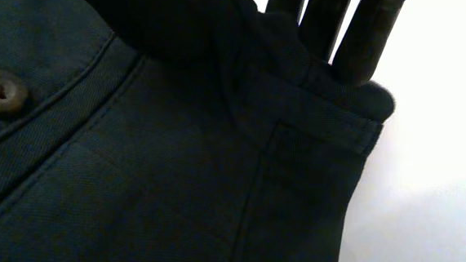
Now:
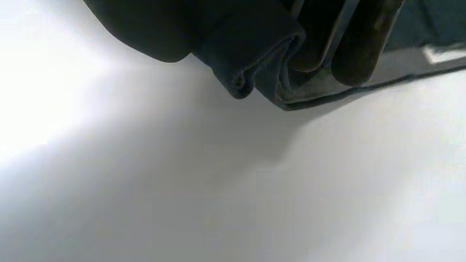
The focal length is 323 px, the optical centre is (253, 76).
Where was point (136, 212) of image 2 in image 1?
out of view
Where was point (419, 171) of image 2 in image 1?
out of view
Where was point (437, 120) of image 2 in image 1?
out of view
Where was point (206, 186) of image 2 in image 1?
out of view
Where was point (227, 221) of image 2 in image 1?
out of view
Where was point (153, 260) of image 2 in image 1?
out of view
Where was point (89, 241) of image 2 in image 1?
out of view
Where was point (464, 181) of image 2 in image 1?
out of view
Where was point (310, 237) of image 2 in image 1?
out of view
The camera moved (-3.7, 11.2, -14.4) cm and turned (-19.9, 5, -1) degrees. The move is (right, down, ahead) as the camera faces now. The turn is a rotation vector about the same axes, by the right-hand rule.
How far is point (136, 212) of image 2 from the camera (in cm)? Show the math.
In image 1: out of view, so can't triangulate
Depth ≈ 15.8 cm
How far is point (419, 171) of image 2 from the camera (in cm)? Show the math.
In image 1: out of view, so can't triangulate
Depth ≈ 21.3 cm
